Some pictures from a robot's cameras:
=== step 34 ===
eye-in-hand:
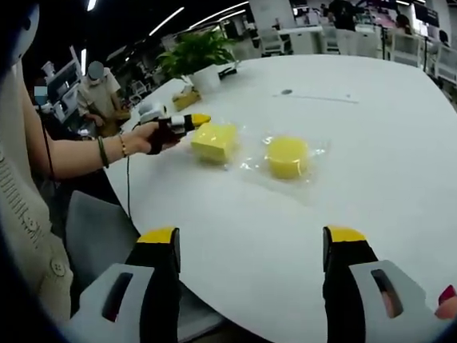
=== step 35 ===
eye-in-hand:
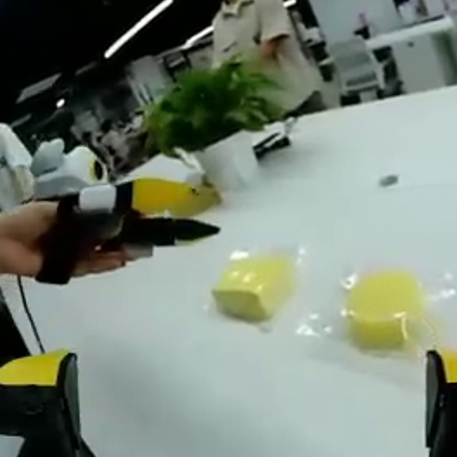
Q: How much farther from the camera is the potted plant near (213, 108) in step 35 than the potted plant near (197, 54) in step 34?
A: 211 mm
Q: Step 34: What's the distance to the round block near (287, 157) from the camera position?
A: around 291 mm
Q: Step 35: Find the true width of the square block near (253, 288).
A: around 102 mm
